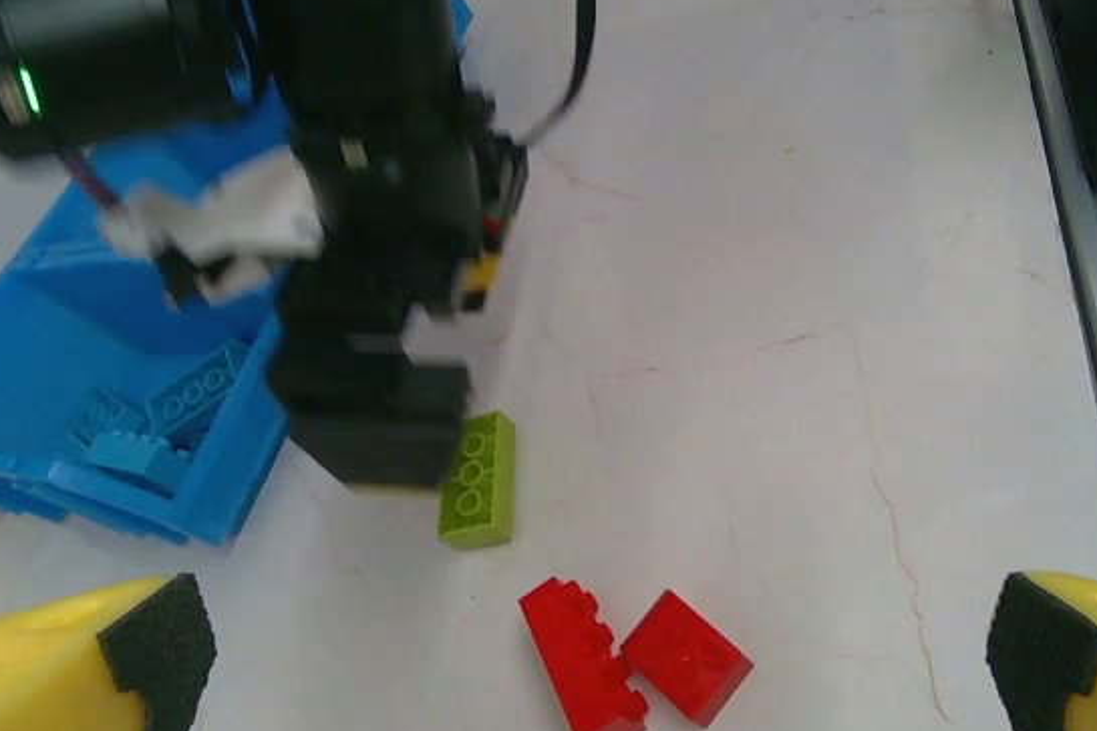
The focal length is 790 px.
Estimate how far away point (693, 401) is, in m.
0.389
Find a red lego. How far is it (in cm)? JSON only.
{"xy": [604, 709], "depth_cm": 29.5}
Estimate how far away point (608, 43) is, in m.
0.595
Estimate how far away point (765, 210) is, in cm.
43.8
